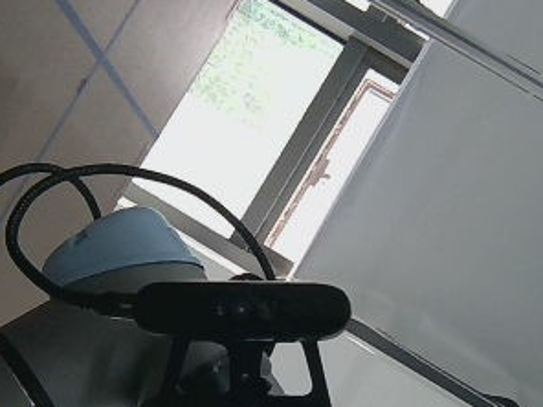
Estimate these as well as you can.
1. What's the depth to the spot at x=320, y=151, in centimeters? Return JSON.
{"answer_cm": 287.6}
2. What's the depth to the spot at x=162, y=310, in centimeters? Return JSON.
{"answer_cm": 34.6}
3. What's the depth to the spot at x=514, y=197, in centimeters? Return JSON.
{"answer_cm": 263.7}
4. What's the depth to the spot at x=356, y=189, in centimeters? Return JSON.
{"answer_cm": 267.2}
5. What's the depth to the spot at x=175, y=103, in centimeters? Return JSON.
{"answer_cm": 137.6}
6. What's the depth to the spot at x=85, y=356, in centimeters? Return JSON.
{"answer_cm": 42.9}
